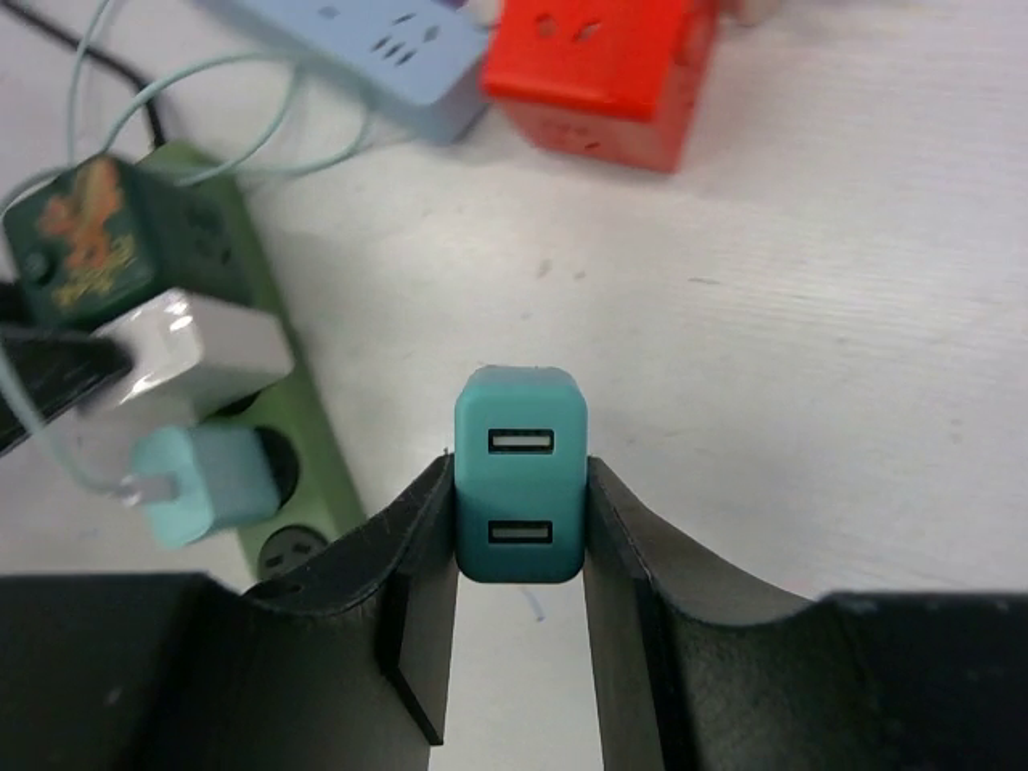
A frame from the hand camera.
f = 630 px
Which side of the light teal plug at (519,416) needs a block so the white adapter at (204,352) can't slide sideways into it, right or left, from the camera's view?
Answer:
left
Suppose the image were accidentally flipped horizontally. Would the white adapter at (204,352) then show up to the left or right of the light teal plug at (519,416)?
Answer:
right
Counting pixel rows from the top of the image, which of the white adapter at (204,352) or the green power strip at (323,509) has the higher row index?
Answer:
the green power strip
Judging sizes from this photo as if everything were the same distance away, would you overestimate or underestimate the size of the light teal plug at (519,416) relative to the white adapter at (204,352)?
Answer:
overestimate
